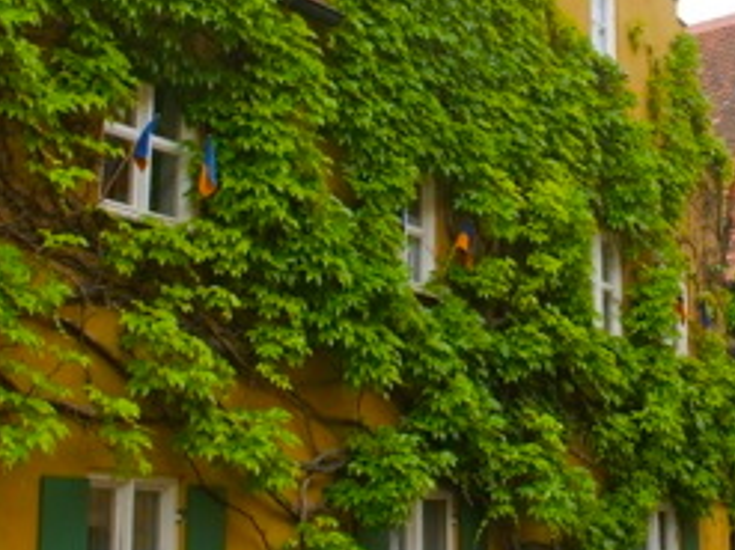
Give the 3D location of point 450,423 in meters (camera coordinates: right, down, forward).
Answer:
(0.76, 1.33, 14.50)

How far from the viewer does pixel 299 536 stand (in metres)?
13.3

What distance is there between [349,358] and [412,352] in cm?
87

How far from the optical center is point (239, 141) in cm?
1271

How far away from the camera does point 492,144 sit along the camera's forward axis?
1558 cm

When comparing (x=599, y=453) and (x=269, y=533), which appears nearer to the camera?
(x=269, y=533)

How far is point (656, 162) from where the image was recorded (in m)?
18.8

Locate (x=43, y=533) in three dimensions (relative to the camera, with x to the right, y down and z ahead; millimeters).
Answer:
(-2166, 1728, 11261)

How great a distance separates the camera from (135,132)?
40.5 ft

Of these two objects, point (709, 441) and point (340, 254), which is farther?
point (709, 441)

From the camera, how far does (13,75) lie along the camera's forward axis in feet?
36.0

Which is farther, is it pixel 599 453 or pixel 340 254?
pixel 599 453

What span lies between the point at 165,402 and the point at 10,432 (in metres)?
1.72

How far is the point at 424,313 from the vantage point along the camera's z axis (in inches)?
561

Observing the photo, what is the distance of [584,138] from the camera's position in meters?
17.4

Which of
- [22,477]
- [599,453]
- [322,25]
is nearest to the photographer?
[22,477]

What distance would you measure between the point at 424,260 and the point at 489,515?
2.49 meters

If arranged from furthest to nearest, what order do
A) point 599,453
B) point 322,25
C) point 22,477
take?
1. point 599,453
2. point 322,25
3. point 22,477

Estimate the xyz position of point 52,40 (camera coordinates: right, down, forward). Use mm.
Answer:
(-2280, -1716, 11769)

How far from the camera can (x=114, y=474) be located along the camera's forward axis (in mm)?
11848

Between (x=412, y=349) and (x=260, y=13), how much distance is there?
3.29m

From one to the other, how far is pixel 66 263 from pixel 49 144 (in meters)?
0.88

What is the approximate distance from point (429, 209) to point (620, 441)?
3.60m
